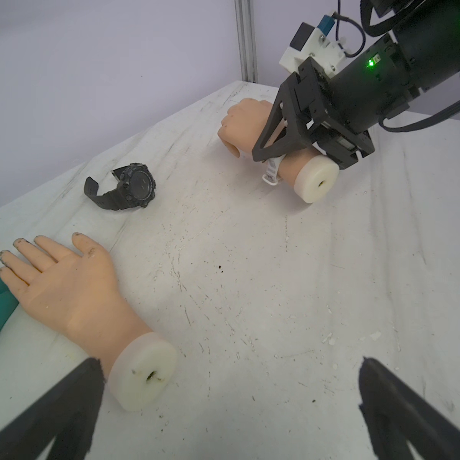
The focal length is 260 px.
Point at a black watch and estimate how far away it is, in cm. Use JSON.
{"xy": [133, 194], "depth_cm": 34.4}
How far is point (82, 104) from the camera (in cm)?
47.5
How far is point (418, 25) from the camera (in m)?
0.192
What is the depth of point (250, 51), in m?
0.679
